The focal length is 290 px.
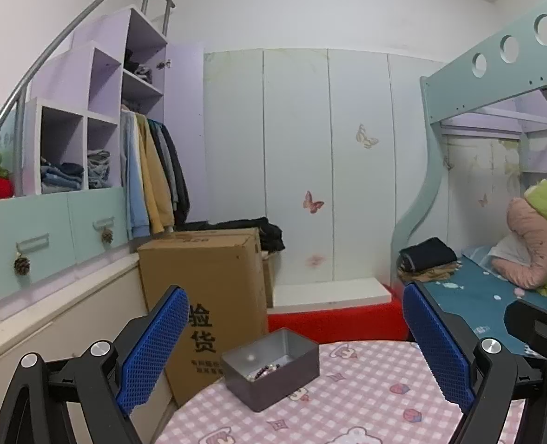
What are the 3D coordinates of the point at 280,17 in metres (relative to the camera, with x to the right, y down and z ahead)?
(0.026, -1.325, 1.523)

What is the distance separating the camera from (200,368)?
42.50 inches

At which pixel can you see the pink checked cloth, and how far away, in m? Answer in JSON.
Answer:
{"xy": [344, 438], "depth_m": 0.299}

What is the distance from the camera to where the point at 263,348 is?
0.487 m

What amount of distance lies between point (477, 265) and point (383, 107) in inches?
46.91

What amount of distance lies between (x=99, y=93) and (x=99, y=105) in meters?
0.062

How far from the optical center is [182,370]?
1.089m

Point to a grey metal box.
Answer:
(272, 368)

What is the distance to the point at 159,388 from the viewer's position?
1.046m

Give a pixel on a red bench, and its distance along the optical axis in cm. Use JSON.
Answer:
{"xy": [335, 317], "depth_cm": 139.5}

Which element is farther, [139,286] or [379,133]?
[379,133]

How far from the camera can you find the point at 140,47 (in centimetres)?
140.7

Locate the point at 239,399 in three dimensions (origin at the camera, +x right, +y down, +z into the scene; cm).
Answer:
(-5.9, 28.9, 40.2)

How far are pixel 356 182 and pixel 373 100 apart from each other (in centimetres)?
53.2

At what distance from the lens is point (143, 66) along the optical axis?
1.308 m

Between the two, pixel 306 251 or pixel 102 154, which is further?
pixel 306 251

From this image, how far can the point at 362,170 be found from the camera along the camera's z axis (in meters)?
1.649

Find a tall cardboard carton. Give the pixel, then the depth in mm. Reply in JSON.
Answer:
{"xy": [209, 312], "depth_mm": 1033}

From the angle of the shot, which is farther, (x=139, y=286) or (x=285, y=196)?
(x=285, y=196)

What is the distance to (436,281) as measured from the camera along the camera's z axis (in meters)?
1.409

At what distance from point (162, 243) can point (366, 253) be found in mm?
1209
